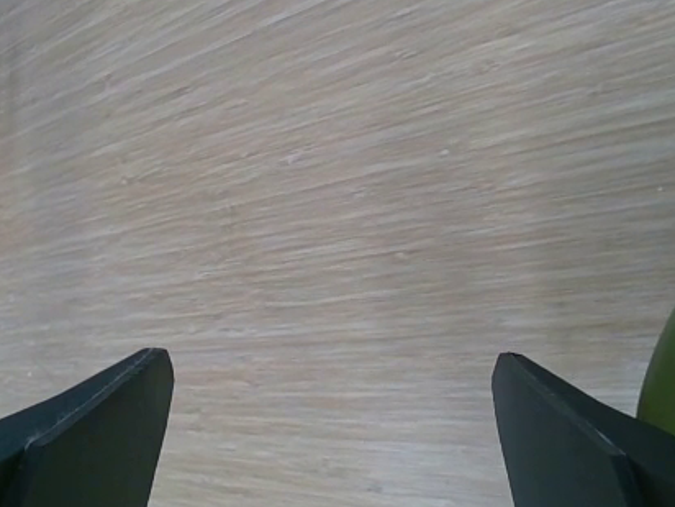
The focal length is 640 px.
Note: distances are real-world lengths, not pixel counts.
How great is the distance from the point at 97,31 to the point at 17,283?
9.00 inches

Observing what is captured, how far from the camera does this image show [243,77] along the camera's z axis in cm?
42.0

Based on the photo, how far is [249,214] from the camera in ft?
1.342

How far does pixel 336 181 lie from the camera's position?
37.1 cm

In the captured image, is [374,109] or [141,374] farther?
[374,109]

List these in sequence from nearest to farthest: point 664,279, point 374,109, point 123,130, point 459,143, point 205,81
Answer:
point 664,279 → point 459,143 → point 374,109 → point 205,81 → point 123,130

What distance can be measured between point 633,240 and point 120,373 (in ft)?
0.757

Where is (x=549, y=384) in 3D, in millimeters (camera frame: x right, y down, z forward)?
(39, 24, 118)

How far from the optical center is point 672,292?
0.266 meters

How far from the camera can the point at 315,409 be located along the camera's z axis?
0.369 meters

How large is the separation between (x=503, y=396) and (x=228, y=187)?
1.012ft

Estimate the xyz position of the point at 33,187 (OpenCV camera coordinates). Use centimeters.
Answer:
(-26.5, -5.7, 56.1)

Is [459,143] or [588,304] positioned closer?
[588,304]

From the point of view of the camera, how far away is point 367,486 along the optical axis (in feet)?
1.134

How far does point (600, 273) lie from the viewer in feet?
0.929

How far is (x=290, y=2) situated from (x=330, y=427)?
10.09 inches

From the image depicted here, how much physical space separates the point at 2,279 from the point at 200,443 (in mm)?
287

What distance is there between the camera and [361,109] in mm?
364

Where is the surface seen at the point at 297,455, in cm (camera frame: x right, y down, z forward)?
(-2.4, 12.0, 37.5)

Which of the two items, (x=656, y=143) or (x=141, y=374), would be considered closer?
(x=141, y=374)

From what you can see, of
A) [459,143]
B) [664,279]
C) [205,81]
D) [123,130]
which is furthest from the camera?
[123,130]

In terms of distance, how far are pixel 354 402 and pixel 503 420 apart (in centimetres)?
22.0

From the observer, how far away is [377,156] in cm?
35.6
